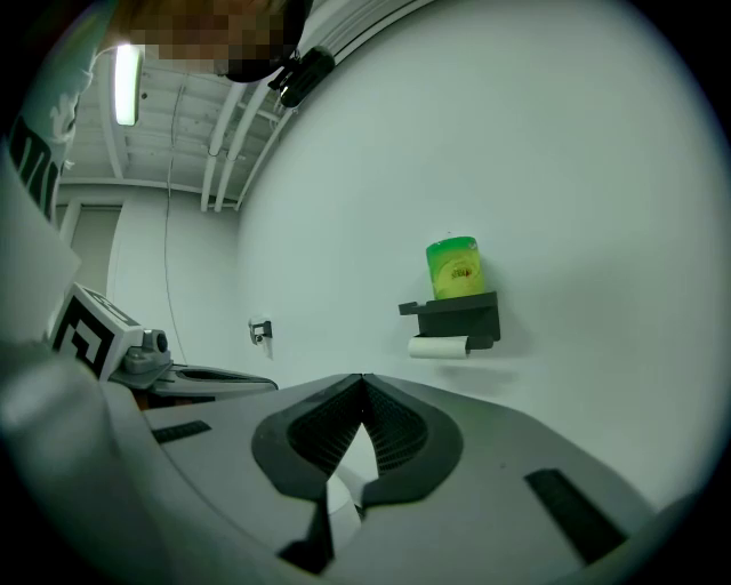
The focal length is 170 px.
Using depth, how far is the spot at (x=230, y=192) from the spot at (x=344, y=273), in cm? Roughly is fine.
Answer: roughly 226 cm
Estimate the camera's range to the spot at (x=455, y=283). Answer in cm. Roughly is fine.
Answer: roughly 26 cm
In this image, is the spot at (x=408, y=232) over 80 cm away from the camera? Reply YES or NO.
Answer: NO
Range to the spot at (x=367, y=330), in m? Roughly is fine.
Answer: roughly 0.49 m
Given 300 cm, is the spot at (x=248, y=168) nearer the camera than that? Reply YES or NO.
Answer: YES
